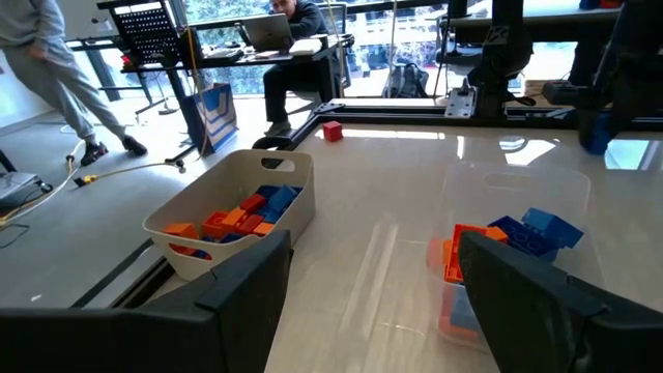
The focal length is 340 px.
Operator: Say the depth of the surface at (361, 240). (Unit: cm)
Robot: About 42.4 centimetres
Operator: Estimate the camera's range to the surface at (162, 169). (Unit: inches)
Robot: About 107.8 inches
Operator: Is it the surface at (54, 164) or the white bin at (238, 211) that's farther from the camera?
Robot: The surface at (54, 164)
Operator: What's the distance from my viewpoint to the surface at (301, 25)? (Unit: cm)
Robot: About 229.0 centimetres
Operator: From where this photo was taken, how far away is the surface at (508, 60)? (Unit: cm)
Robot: About 59.1 centimetres
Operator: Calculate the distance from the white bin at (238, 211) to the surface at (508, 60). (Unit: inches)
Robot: About 20.8 inches
